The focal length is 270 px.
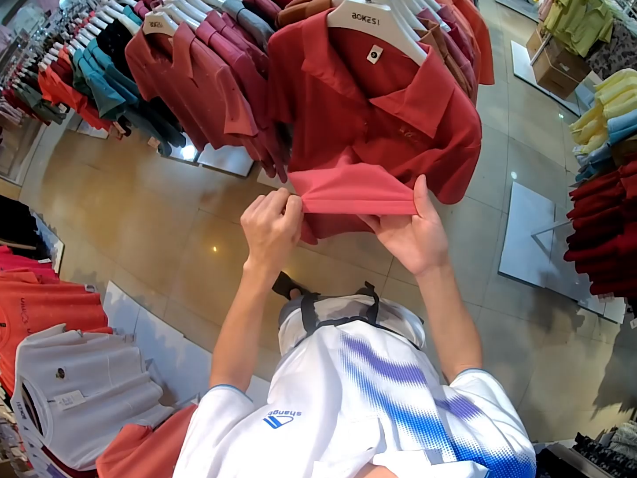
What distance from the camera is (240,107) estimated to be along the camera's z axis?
438mm

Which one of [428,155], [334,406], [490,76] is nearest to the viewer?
[334,406]

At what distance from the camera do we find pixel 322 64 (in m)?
0.370

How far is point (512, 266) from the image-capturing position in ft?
4.669

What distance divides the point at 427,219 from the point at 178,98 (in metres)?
0.703

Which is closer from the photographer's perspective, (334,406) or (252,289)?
(334,406)

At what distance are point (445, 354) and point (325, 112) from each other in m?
0.492

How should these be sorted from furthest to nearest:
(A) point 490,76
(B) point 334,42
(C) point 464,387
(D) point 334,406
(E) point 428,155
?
(A) point 490,76
(E) point 428,155
(B) point 334,42
(C) point 464,387
(D) point 334,406

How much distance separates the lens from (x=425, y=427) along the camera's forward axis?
0.209 metres

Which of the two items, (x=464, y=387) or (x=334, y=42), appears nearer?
(x=464, y=387)

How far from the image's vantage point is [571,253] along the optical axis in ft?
2.609

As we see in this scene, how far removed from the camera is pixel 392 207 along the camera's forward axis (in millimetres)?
322

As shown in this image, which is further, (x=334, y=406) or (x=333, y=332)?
(x=333, y=332)

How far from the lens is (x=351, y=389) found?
303 millimetres

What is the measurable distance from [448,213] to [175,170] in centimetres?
196.0

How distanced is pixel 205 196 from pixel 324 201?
162.2cm

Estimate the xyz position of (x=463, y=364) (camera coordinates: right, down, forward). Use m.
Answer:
(0.230, 0.204, 0.355)

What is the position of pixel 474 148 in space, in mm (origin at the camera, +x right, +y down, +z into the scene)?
(218, -128, 321)

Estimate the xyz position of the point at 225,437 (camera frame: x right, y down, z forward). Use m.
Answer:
(-0.102, 0.212, 0.220)

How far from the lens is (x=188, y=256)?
5.353 ft

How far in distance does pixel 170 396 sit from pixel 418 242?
172.9 cm

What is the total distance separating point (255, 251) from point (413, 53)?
337 mm

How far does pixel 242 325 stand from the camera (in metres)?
0.378
